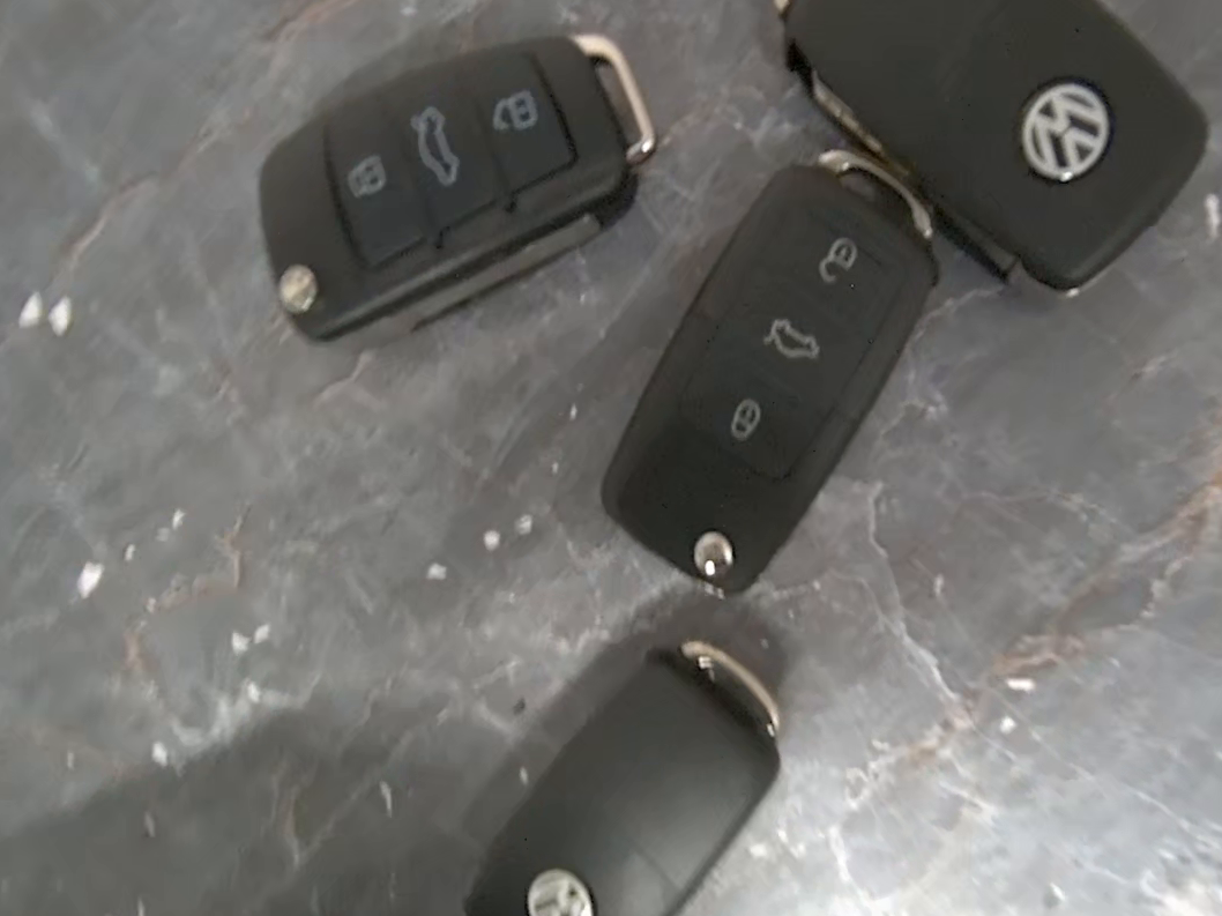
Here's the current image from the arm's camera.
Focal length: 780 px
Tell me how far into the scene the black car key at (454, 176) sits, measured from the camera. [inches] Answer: 5.0 in
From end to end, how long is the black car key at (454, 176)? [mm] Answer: 68 mm
